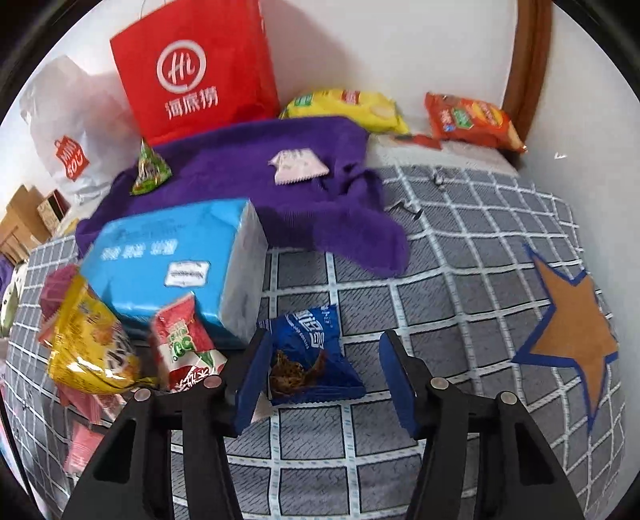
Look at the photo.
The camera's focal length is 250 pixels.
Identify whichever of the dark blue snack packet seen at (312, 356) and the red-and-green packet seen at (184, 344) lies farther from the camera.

the dark blue snack packet

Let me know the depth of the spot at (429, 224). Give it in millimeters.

199 mm

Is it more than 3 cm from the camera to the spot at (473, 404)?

yes

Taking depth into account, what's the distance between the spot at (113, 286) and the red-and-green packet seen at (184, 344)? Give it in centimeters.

7.6 cm

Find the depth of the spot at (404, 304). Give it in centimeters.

16.3 cm

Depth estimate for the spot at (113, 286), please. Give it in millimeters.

115 mm

